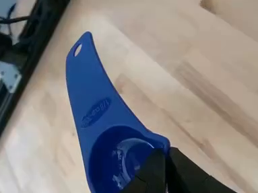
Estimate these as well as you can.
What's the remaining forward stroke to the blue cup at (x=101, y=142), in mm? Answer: Approximately 20 mm.
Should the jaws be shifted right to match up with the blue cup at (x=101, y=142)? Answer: Nope.
